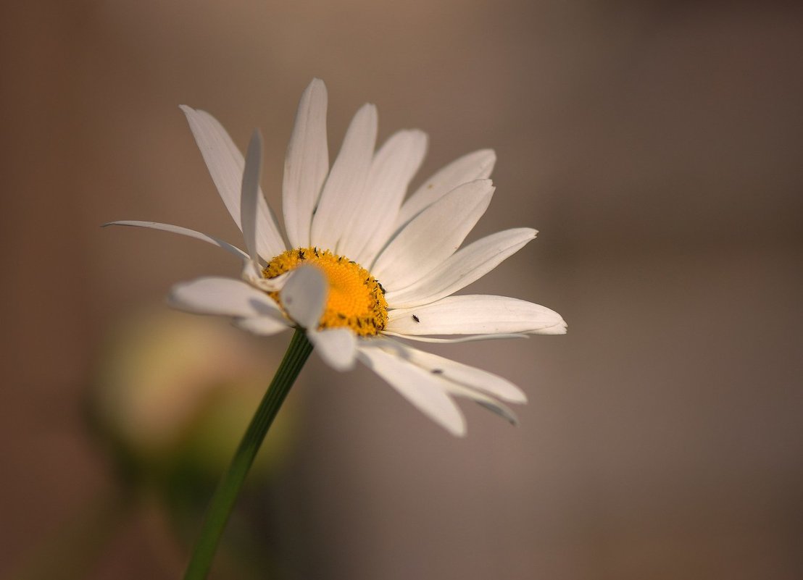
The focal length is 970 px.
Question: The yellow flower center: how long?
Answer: 1.5cm

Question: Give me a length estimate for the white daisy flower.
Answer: 5.6cm

